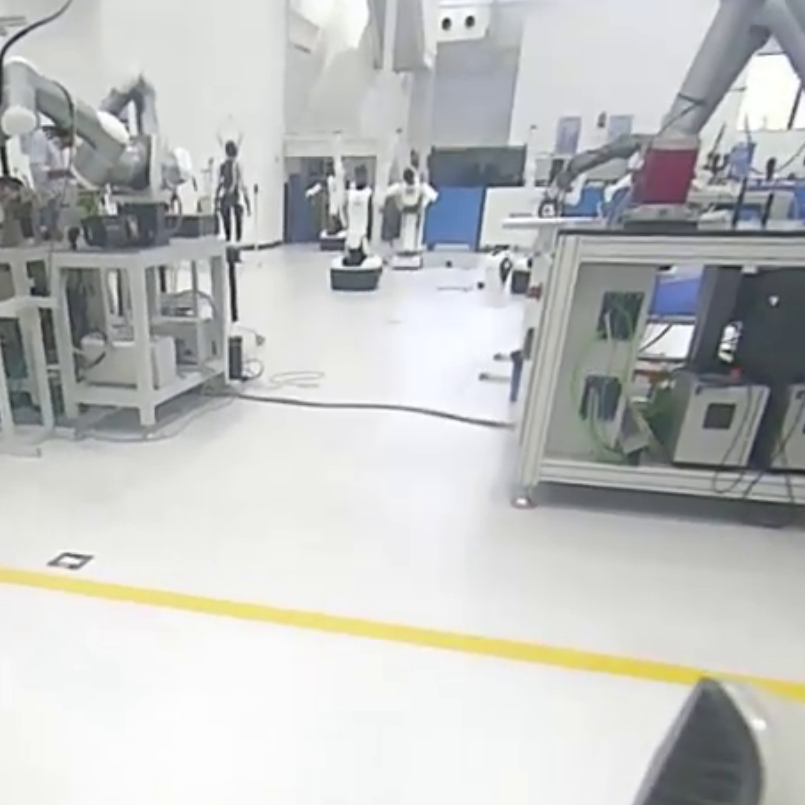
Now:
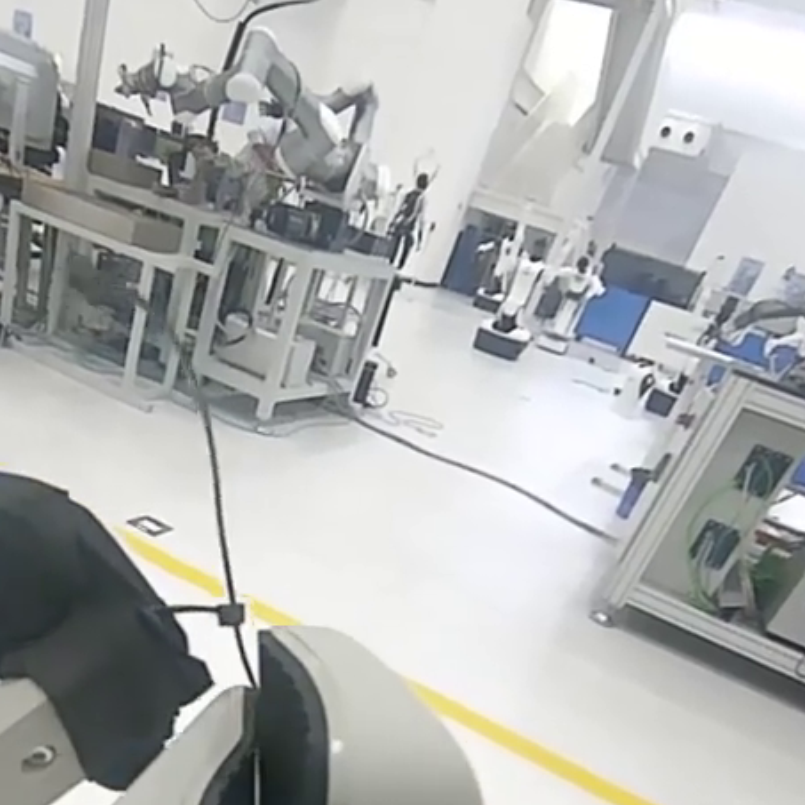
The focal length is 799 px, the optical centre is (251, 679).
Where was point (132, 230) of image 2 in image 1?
out of view
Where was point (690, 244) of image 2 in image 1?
[506, 122]
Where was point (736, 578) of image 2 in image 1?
[631, 422]
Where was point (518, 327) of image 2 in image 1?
[367, 257]
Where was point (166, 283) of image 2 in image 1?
[13, 329]
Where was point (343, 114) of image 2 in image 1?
[124, 113]
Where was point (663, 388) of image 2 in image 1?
[522, 267]
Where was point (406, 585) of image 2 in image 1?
[329, 534]
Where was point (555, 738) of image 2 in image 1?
[509, 627]
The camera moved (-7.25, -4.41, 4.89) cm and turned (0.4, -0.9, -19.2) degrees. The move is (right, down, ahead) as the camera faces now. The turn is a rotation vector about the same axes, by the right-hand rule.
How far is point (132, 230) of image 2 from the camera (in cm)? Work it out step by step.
In image 1: out of view, so can't triangulate
Estimated depth ≈ 355.2 cm
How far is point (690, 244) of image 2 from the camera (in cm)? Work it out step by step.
In image 1: (506, 122)
Lens distortion: small
With the camera's turn undone = (506, 122) rotated by (-0.4, 0.9, 19.2) degrees = (687, 243)
Parallax in x = 687 - 690 = -3 px, too small to triangulate
Estimated depth ≈ 671.8 cm
